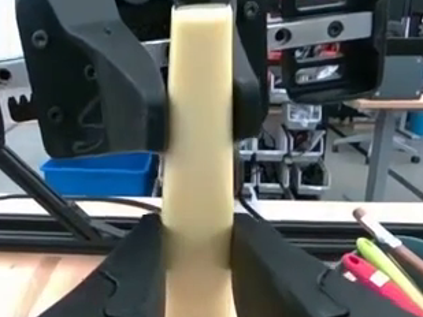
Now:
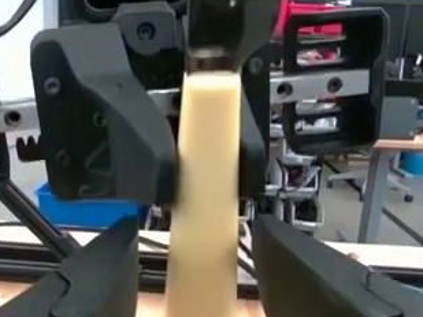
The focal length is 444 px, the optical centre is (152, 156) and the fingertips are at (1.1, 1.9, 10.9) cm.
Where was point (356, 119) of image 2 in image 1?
[358, 65]
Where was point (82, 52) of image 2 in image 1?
[69, 1]
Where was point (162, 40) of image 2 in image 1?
out of view
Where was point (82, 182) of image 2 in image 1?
[76, 138]
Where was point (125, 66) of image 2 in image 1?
[114, 15]
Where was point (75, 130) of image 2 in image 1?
[66, 84]
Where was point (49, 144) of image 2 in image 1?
[41, 100]
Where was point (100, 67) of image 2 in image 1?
[88, 17]
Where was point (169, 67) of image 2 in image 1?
[161, 17]
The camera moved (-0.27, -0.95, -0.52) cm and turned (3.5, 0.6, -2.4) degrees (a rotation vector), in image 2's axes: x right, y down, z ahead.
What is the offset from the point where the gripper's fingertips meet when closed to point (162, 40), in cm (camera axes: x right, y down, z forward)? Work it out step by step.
Match in image 1: out of view, so can't triangulate
Estimated depth ≈ 16.8 cm
Right of the camera = (x - centre x) · depth / focal length = (162 - 152) · 16.8 / 444 = 0.4 cm
Down from the camera = (y - centre y) · depth / focal length = (40 - 156) · 16.8 / 444 = -4.4 cm
From the fingertips = (right, down, depth) - fingertips = (0.4, -4.4, 16.8) - (1.1, 1.9, 10.9) = (-0.7, -6.3, 5.9) cm
Between the fingers? no
